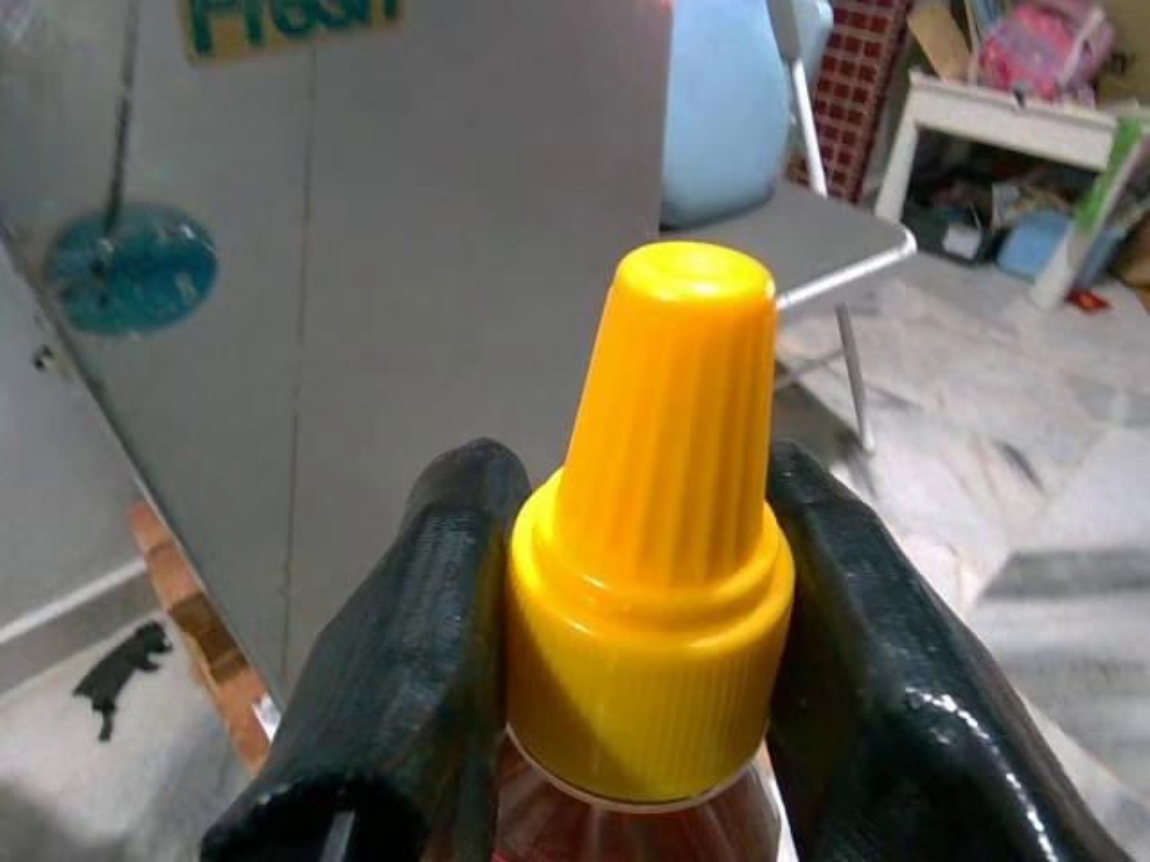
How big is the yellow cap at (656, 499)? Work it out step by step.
True size ≈ 5.3 cm
Opposite edges: (637, 801), (674, 242)
Apparent size = √((674 - 637)² + (801 - 242)²) = 560 px
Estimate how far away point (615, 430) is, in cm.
6.1
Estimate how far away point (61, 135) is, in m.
0.326
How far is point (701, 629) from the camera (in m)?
0.063
